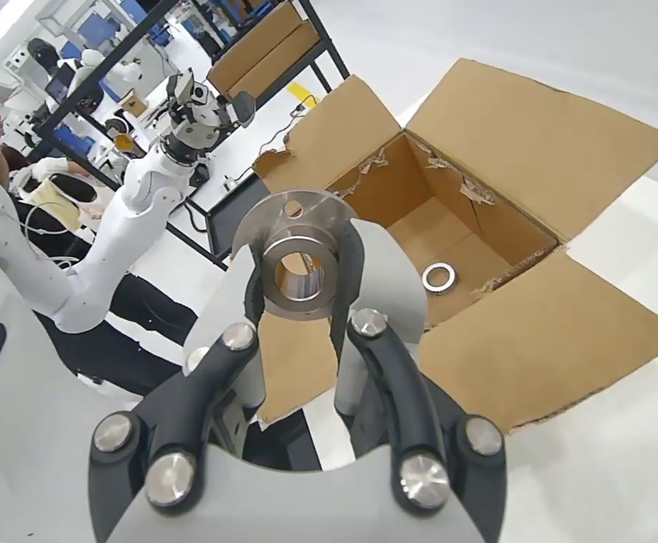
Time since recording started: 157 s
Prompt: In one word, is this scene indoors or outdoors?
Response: Indoors

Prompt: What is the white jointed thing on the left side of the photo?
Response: A robot arm

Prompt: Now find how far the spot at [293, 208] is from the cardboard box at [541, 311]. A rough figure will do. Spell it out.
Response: twenty-six centimetres

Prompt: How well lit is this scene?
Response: Brightly lit

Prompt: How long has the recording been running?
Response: The recording has been running for 157 seconds.

